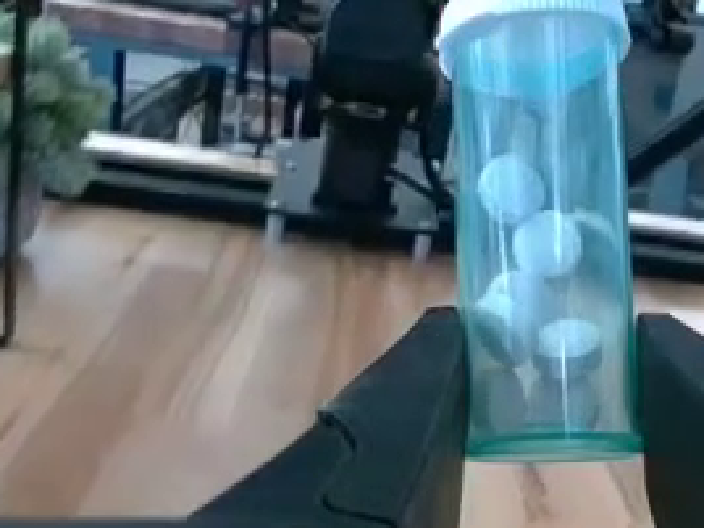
1. depth from camera for point [179, 513]
Use m.
0.348
2. depth from camera for point [702, 384]
Use m.
0.080
3. depth from camera for point [505, 342]
Use m.
0.108
